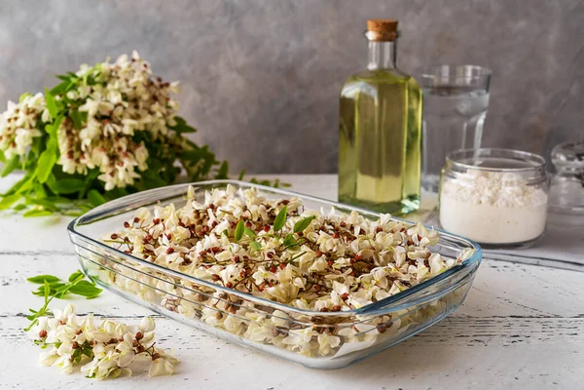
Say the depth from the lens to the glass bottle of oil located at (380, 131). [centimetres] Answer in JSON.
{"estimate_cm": 129.4}
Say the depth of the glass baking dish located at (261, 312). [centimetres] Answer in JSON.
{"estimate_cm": 91.9}
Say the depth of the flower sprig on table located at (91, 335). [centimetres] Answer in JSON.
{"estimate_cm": 95.6}
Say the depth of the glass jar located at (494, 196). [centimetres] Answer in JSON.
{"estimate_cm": 118.4}
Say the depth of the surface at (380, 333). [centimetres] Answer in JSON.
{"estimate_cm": 91.5}
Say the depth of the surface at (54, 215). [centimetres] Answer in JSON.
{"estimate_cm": 135.0}
